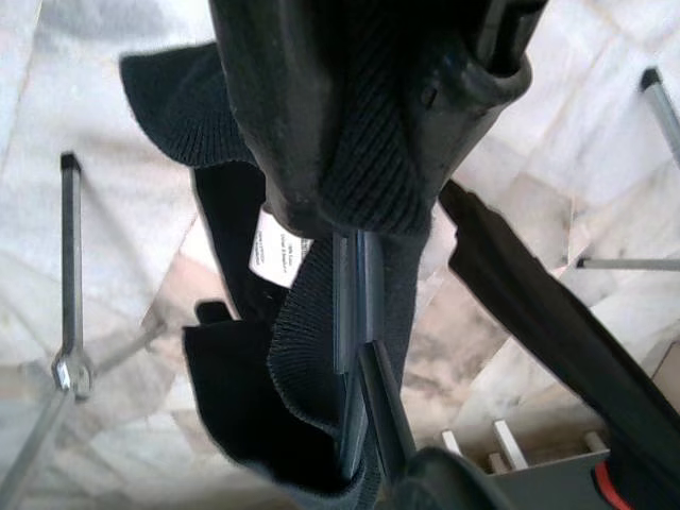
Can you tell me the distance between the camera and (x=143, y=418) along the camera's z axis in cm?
119.8

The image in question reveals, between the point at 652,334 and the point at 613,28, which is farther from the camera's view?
the point at 652,334

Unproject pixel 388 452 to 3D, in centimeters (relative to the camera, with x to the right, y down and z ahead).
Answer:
(0.9, 3.6, 8.2)

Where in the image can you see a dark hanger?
[356,320]

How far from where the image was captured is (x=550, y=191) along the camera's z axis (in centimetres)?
94.2

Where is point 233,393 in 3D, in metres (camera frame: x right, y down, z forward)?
(-0.042, 0.050, 0.165)

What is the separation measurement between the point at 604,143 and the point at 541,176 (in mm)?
143

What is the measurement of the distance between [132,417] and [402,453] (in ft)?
4.326

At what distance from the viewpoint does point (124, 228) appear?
846 mm

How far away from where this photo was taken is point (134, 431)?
4.023 ft

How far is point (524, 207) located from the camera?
3.135 ft

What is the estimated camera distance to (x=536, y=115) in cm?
83.1

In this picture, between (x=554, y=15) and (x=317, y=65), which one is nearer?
(x=317, y=65)

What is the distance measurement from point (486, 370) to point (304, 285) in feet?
4.263

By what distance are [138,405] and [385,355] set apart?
1253mm

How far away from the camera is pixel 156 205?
2.710 ft

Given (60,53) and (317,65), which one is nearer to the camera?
(317,65)

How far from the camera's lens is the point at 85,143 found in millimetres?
750
